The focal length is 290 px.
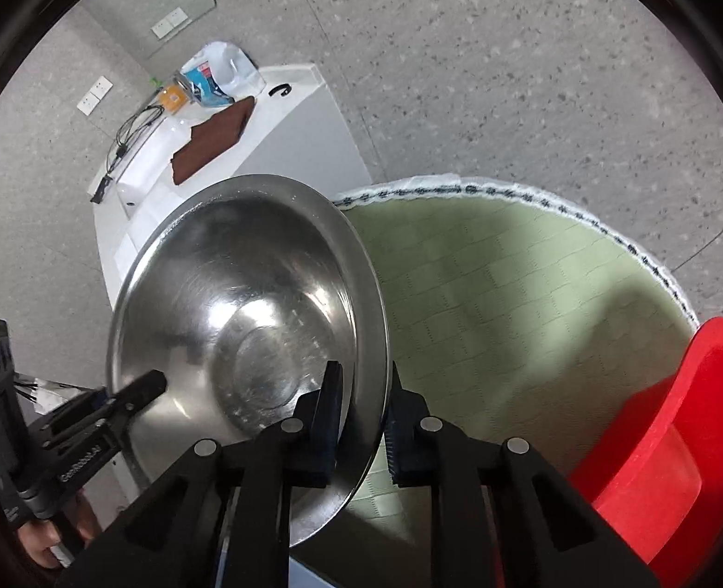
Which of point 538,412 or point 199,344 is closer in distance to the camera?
point 538,412

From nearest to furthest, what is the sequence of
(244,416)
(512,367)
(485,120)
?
(512,367)
(244,416)
(485,120)

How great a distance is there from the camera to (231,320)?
0.599 ft

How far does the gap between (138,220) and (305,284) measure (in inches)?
22.77

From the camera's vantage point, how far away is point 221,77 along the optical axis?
0.399 m

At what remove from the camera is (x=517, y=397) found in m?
0.133

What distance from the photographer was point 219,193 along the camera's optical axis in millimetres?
143

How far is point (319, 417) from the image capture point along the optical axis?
8.3cm

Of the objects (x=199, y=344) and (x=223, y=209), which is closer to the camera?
(x=223, y=209)

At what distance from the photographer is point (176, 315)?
171 millimetres

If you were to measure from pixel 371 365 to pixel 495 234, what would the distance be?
4.76 inches

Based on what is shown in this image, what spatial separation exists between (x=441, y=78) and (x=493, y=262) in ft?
0.909

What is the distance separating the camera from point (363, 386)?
0.313ft

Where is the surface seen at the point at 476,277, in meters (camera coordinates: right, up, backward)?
(0.069, 0.010, -0.160)

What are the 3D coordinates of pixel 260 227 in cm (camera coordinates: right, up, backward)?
(-5.6, 3.7, -15.0)

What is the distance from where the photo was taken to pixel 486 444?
7.1cm

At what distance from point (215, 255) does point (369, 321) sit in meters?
0.121

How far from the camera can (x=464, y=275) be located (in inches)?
6.40

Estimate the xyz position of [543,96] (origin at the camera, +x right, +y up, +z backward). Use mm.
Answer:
(194, 210, -200)

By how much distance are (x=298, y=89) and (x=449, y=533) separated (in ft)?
1.924

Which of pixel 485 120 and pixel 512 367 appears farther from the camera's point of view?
pixel 485 120

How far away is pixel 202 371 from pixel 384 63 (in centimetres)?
42.1

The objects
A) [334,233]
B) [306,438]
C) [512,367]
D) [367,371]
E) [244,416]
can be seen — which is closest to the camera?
[306,438]
